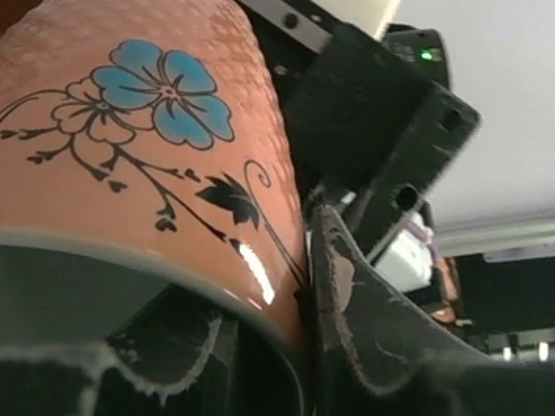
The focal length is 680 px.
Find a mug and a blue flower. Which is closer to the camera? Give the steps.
Mug: pixel (82, 187), depth ≈ 8.8 cm
Blue flower: pixel (155, 80), depth ≈ 11.4 cm
Depths: 8.8 < 11.4
Answer: mug
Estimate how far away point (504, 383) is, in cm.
3.3
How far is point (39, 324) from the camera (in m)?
0.144
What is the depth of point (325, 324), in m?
0.085
